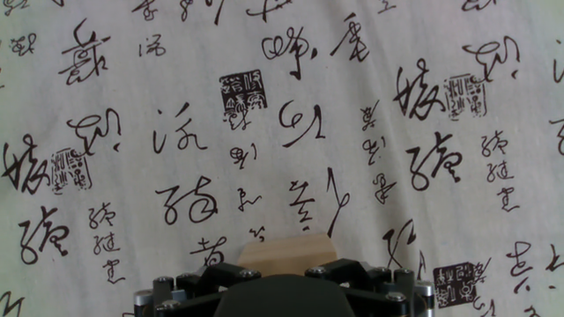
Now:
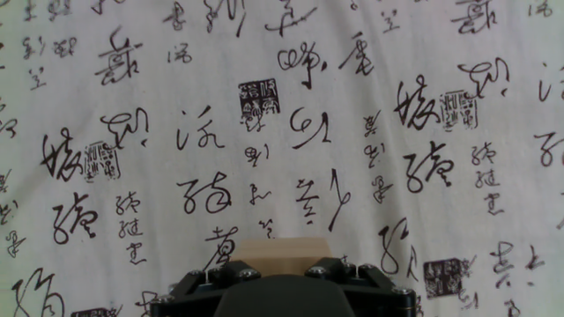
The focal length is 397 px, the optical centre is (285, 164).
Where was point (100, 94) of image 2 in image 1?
[65, 95]
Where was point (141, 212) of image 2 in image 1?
[117, 225]
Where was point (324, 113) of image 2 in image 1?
[317, 105]
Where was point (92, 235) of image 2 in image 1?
[63, 253]
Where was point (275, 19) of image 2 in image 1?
[257, 3]
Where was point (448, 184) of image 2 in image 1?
[457, 179]
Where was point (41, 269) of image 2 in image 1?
[9, 293]
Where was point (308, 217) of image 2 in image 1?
[304, 223]
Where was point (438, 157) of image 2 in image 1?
[444, 149]
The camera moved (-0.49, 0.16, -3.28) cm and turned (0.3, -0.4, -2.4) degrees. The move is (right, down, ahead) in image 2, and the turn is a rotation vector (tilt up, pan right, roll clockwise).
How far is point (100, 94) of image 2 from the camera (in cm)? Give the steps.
Match in image 1: (65, 95)
Lens distortion: small
Corrected for the turn = (65, 95) rotated by (-0.3, 0.4, 2.4) degrees = (72, 88)
Disparity in x = 72 − 100 = -28 px
Pixels from centre = 72 − 285 = -213 px
Depth = (focal length × move right − pixels from centre × move ahead) / disparity = (397 × (-0.49) − (-213) × (-3.28)) / (-28) = (-194.53 − 698.64) / (-28) = -893.17 / (-28) = 31.9 cm
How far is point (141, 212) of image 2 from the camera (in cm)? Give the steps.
Match in image 1: (117, 225)
Lens distortion: small
Corrected for the turn = (117, 225) rotated by (-0.3, 0.4, 2.4) degrees = (118, 220)
Disparity in x = 118 − 141 = -23 px
Pixels from centre = 118 − 285 = -167 px
Depth = (focal length × move right − pixels from centre × move ahead) / disparity = (397 × (-0.49) − (-167) × (-3.28)) / (-23) = (-194.53 − 547.76) / (-23) = -742.29 / (-23) = 32.3 cm
